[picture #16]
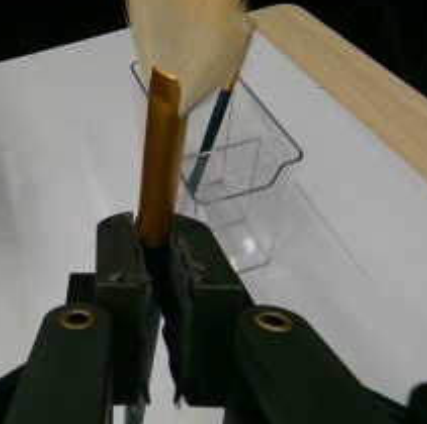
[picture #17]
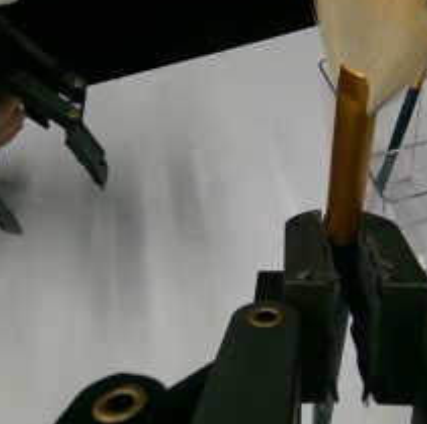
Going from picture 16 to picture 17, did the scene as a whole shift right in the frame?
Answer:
Yes
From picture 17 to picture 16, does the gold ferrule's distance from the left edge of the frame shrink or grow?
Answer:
Shrink
